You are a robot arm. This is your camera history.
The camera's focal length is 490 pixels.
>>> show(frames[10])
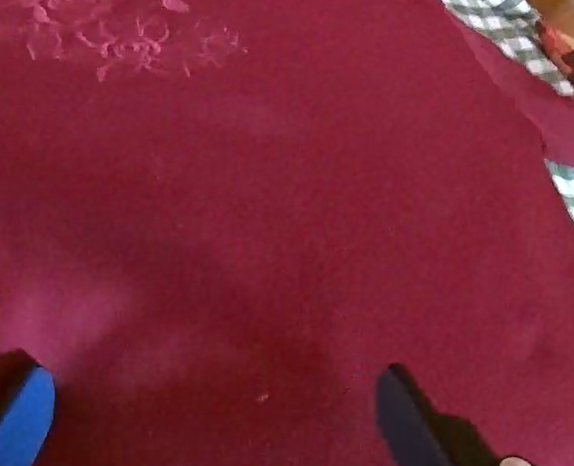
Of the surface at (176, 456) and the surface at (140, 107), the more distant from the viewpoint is the surface at (140, 107).
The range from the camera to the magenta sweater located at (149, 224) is 136 millimetres.
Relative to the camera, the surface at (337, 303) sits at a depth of 153 millimetres.
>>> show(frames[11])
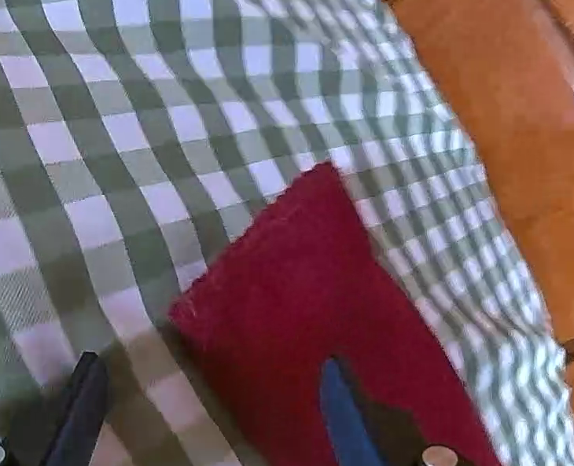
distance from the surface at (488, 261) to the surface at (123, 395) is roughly 302 millimetres
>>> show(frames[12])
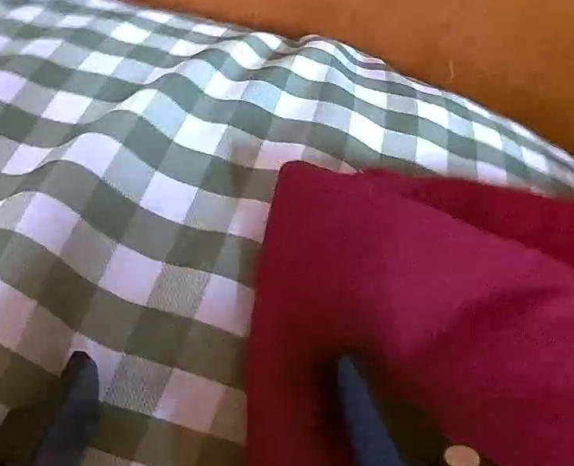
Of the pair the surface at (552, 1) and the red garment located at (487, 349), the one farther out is the surface at (552, 1).
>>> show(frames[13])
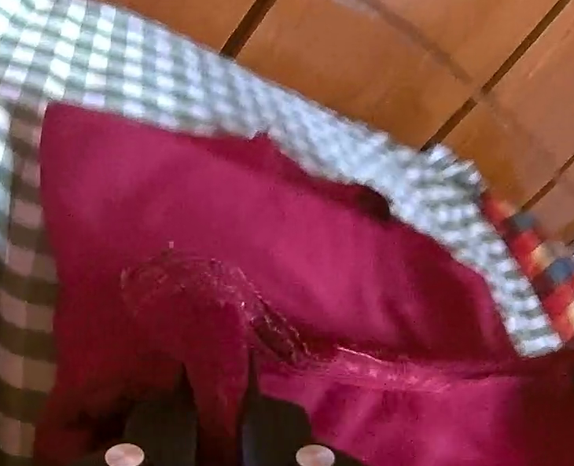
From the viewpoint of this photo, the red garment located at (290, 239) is 279 millimetres away.
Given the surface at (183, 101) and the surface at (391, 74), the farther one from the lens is the surface at (391, 74).
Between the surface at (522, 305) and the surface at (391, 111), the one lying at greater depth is the surface at (391, 111).
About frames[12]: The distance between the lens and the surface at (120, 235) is 121 millimetres.
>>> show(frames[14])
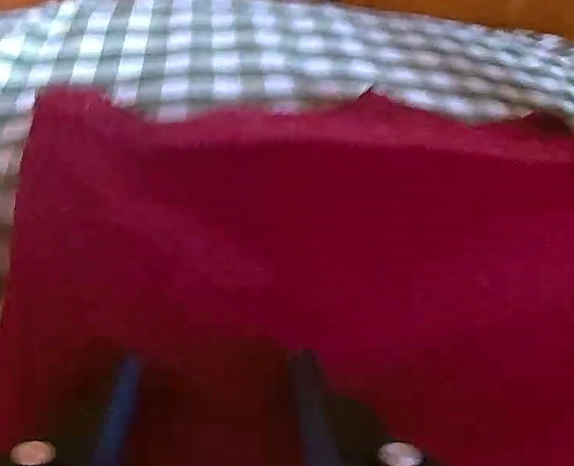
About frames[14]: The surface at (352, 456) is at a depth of 78 millimetres.
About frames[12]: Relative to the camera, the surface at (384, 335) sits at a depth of 120 millimetres.
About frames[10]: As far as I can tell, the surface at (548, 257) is 232 millimetres from the camera.
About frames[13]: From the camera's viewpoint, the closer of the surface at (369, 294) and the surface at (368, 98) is the surface at (369, 294).
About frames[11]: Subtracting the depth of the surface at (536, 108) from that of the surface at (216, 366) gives -225 millimetres.
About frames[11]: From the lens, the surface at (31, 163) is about 139 millimetres away.
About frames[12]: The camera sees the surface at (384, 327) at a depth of 121 millimetres.
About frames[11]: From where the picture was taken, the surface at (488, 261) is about 351 millimetres away.
